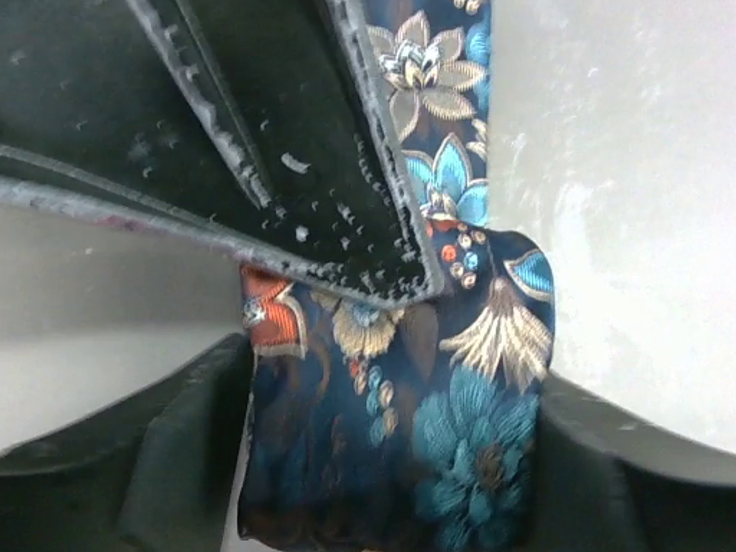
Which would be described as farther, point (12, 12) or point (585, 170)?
point (585, 170)

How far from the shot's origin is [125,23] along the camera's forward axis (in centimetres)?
7.4

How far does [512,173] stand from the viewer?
15.0 centimetres

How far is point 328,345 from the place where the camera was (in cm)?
10.2

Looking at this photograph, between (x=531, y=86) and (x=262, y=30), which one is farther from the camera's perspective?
(x=531, y=86)

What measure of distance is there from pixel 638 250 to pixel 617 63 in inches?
1.97

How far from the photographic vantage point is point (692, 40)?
148mm

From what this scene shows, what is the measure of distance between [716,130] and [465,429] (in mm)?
113

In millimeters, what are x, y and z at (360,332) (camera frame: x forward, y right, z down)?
(102, -1, 10)

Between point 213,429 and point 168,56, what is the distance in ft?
0.240

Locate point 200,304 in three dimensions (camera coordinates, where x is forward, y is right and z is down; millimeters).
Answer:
(152, -46, 8)

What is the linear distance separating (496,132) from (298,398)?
9.1 centimetres

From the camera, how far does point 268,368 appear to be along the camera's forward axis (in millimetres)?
103

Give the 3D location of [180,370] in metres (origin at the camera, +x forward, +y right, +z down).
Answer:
(0.115, -0.039, 0.019)

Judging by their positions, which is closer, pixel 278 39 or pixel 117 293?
pixel 278 39

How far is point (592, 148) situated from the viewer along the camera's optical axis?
15.0cm

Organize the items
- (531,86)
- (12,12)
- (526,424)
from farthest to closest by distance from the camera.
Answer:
(531,86) → (526,424) → (12,12)

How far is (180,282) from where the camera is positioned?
0.152m

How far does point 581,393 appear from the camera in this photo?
101mm

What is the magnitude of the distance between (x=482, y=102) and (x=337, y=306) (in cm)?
5.9

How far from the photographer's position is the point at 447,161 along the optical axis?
0.120m

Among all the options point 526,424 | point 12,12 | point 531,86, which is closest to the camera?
point 12,12

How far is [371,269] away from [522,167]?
71 millimetres
